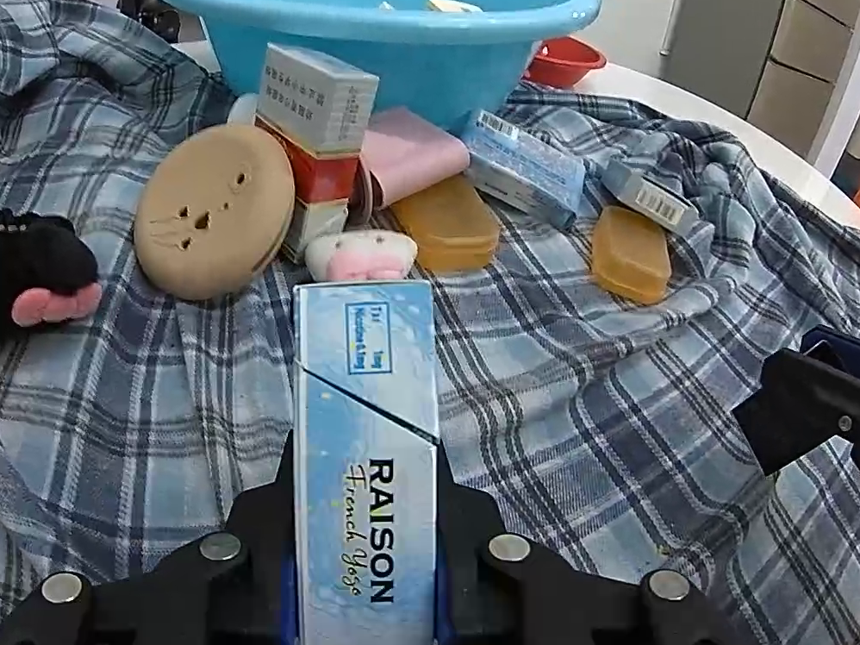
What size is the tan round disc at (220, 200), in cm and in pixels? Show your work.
True span ≈ 8.1 cm
Edges: (170, 294), (261, 127)
Apparent span = √((261 − 170)² + (294 − 127)²) = 190 px
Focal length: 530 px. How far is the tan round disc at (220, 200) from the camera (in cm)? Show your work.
Distance = focal length × true span ÷ apparent span = 530 × 8.1 ÷ 190 = 22.6 cm
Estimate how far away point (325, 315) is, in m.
0.08
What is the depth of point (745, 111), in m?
1.36
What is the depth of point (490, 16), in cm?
22.0
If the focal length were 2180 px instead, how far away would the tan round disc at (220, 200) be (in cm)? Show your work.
Distance = focal length × true span ÷ apparent span = 2180 × 8.1 ÷ 190 = 92.9 cm
